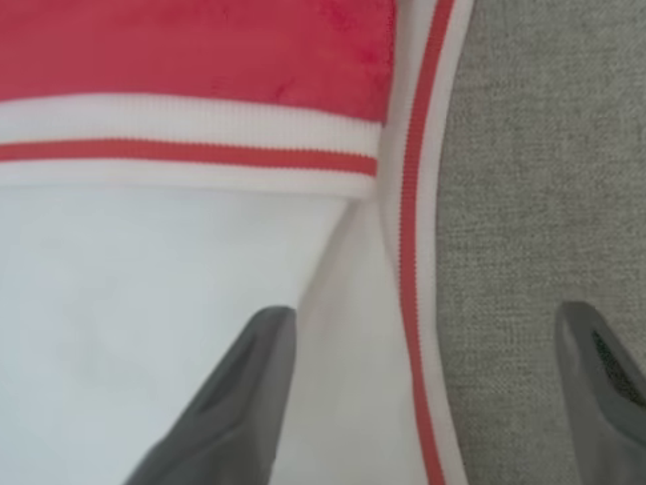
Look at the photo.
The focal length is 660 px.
Q1. If I drew a straight line from point column 37, row 300 to point column 594, row 13, how long would it be (cm)?
A1. 13.0 cm

Q2. Camera-to-point column 594, row 13 range (cm)?
A2. 13.6 cm

Q3. Could you check if point column 37, row 300 is closer to the camera than 10 cm?
A3. no

Q4. Which is the far one, point column 597, row 471 or point column 642, row 308?
A4. point column 642, row 308

Q5. How far into the scene is point column 488, row 256, counting from the camera (cm)?
A5. 13.6 cm

Q6. depth of point column 634, row 91
Measure in cm.
A6. 13.1 cm

